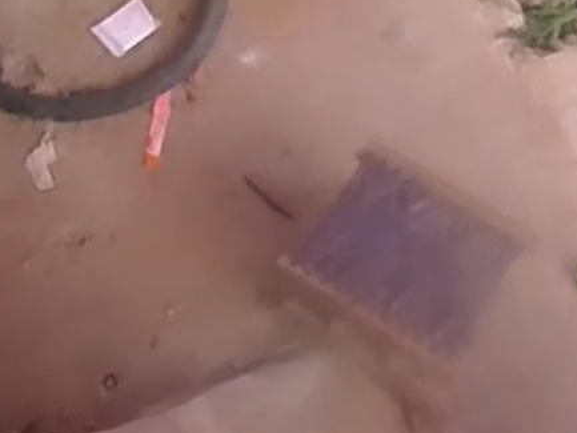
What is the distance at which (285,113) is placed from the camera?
1679mm

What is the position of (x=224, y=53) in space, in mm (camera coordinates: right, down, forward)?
(-114, -290, 1767)

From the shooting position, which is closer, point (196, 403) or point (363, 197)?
point (363, 197)

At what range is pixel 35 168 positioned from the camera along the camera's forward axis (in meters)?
1.68

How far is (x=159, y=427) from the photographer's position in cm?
142.1

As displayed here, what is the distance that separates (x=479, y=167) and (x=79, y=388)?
2.340 feet

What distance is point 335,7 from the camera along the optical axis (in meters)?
1.71

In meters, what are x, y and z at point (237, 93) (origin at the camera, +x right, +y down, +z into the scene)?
(-0.087, -0.211, 1.705)

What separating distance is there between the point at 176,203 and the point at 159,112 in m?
0.17

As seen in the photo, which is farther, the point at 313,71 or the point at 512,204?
the point at 313,71

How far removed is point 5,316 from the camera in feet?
5.30

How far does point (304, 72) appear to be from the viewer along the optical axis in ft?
5.56

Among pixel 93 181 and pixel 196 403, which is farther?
pixel 93 181

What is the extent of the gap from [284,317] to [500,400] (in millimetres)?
351

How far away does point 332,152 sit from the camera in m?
1.66

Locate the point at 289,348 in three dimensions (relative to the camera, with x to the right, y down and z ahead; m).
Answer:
(0.003, 0.193, 1.466)

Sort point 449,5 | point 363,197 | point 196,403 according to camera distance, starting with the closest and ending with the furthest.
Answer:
point 363,197
point 196,403
point 449,5

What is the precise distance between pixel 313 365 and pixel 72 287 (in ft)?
1.42

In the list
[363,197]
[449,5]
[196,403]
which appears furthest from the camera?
[449,5]

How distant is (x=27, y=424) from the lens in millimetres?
1545

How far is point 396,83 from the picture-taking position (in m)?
1.65

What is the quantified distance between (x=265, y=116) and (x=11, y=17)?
0.52 m

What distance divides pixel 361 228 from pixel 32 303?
24.38 inches
